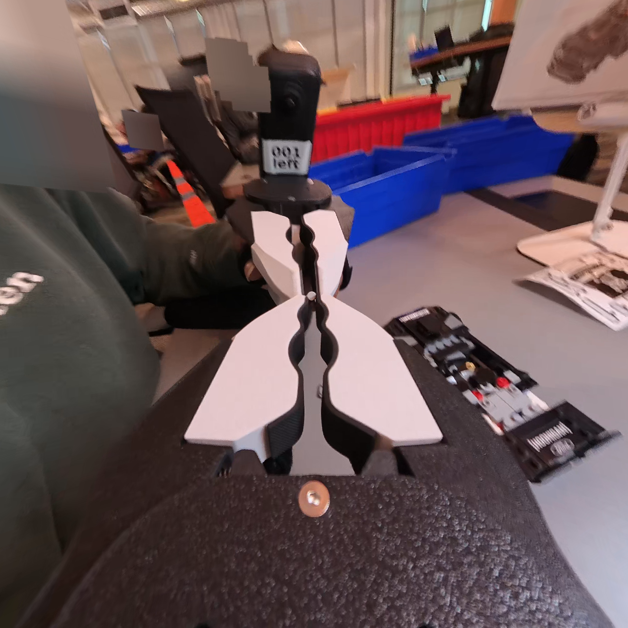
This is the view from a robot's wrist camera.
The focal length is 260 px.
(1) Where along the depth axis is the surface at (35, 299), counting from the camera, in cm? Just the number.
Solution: 19.2
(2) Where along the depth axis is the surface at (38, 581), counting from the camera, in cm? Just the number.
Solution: 15.0
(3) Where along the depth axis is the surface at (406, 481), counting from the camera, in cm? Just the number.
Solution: 5.2
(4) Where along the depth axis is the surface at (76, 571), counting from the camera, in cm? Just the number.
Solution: 4.4
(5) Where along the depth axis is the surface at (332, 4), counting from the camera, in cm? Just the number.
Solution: 457.3
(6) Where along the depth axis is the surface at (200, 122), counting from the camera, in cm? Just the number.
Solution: 108.2
